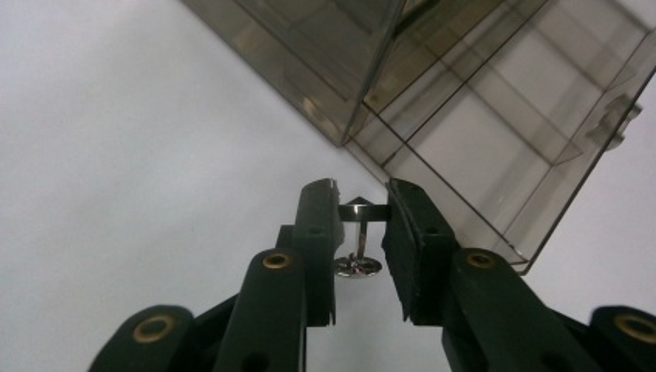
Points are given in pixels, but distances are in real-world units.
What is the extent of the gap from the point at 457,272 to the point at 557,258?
0.417ft

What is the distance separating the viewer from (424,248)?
0.073 metres

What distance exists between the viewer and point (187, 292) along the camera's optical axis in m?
0.127

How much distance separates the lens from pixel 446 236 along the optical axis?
0.073 m

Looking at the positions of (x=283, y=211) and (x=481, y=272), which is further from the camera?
(x=283, y=211)

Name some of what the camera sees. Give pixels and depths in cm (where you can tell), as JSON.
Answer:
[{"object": "small silver cufflink", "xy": [361, 233]}, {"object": "drawer", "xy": [495, 146], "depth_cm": 17.4}]

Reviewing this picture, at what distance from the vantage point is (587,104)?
19.5 centimetres

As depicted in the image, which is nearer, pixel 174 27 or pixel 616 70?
pixel 174 27

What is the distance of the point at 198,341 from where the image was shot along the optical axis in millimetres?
60

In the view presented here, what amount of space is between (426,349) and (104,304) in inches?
4.90

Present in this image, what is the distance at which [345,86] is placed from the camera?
0.386ft

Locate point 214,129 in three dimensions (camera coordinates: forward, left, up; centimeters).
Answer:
(14.9, 5.1, 2.5)

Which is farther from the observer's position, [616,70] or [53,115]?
[616,70]

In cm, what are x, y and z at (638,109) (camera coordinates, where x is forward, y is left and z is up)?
(17.6, -16.3, 4.1)

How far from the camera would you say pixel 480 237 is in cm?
13.6

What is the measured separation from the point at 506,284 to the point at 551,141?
0.505 feet

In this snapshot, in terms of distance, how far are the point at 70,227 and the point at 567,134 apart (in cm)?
24.2

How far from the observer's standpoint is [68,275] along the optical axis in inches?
4.77
